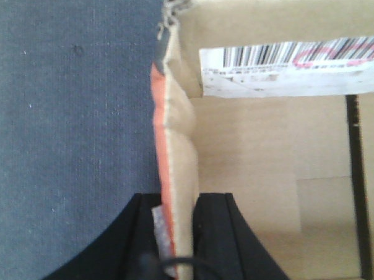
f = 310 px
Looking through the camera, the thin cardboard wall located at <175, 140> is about 4 in away.
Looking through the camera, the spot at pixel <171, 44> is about 4 in away.
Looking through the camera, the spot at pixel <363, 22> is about 4 in away.
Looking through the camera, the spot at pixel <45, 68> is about 10 in away.
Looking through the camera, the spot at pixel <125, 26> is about 10 in away.
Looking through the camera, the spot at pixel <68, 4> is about 10 in away.
